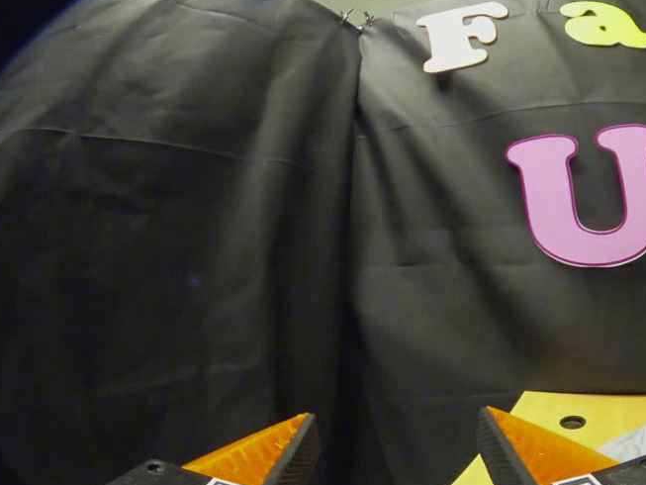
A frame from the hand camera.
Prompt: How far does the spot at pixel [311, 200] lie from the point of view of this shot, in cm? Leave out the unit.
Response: 63

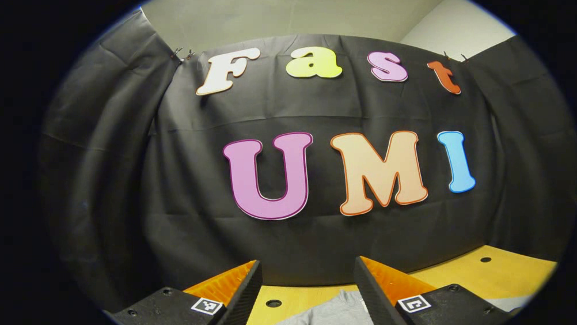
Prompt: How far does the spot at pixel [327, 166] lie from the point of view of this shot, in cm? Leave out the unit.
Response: 58

